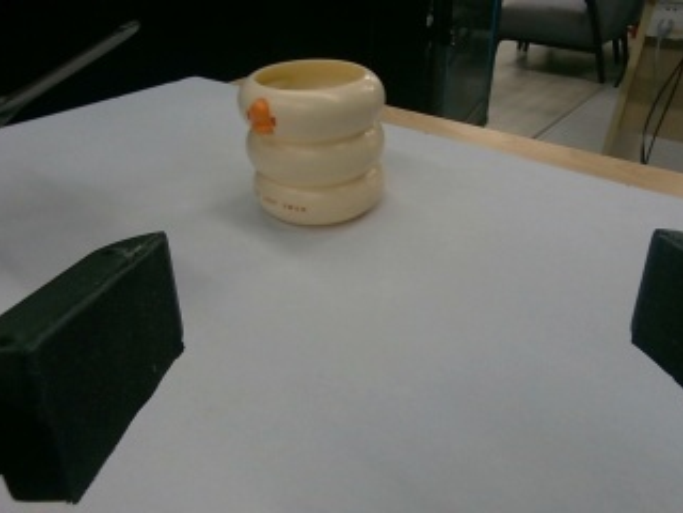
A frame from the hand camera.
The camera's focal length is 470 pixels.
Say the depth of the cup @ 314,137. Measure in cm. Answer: Around 30.4cm.
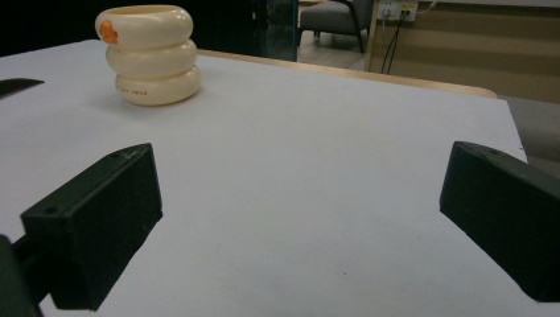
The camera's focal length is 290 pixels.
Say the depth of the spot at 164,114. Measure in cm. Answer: Around 32.5cm.
